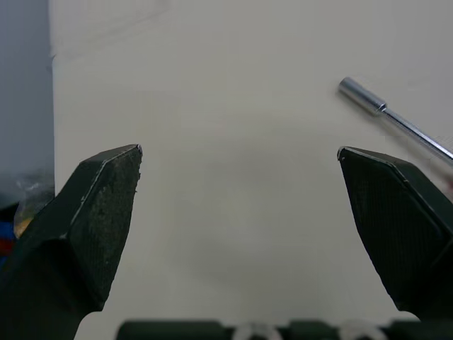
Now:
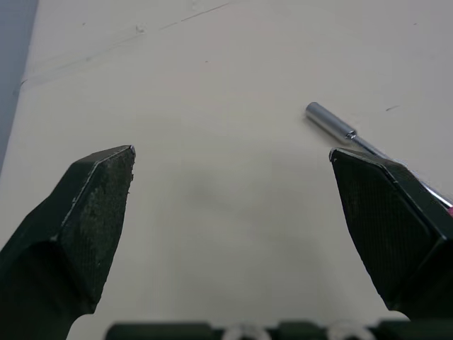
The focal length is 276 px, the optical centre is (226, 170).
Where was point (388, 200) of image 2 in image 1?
on the gripper
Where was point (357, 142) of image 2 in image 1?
[388, 114]
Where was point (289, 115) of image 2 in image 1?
[323, 90]
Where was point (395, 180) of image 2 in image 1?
on the gripper
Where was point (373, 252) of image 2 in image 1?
on the gripper
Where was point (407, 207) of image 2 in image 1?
on the gripper
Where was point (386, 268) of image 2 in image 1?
on the gripper
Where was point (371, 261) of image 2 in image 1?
on the gripper
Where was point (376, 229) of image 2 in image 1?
on the gripper
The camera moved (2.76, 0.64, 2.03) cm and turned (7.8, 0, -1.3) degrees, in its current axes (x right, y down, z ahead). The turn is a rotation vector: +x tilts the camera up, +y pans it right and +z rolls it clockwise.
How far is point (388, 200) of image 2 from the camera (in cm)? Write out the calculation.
Match in image 1: it moves with the camera, so can't triangulate
Depth ≈ 6.7 cm
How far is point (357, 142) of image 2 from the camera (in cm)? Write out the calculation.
Match in image 1: (388, 114)
Lens distortion: small
With the camera's turn undone = (388, 114) rotated by (-7.8, 0, 1.3) degrees = (386, 156)
Parallax in x = 386 − 357 = 29 px
Pixels from centre = 386 − 226 = 160 px
Depth = (focal length × move right − pixels from centre × move ahead) ÷ parallax = (276 × 2.76 − 160 × 2.03) ÷ 29 = (761.76 − 324.8) ÷ 29 = 436.96 ÷ 29 = 15.1 cm
